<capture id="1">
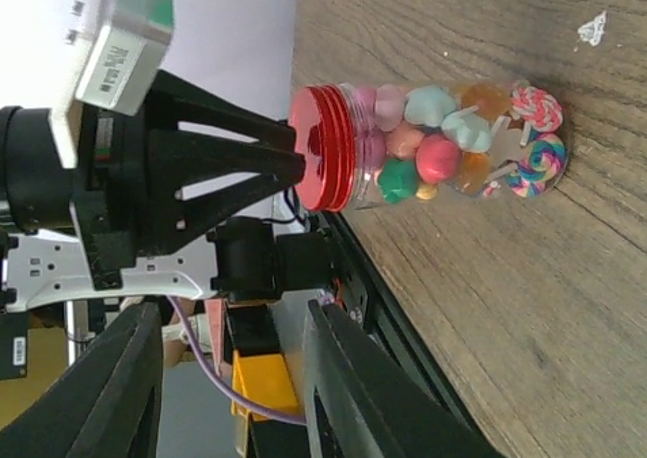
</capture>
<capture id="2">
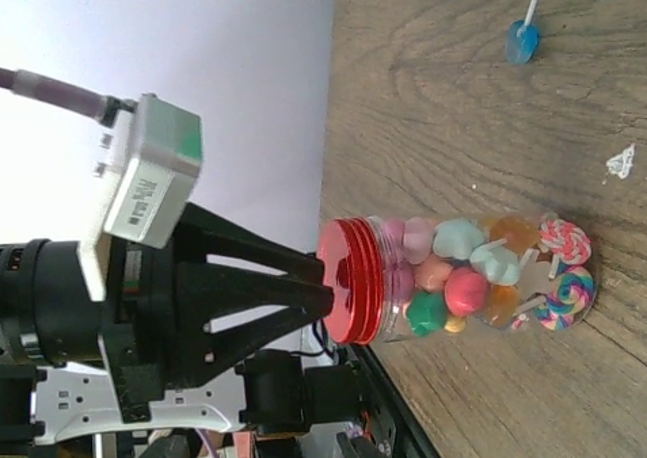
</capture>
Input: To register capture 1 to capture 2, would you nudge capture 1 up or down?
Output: Down.
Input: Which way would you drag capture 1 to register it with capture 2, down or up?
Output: Down.
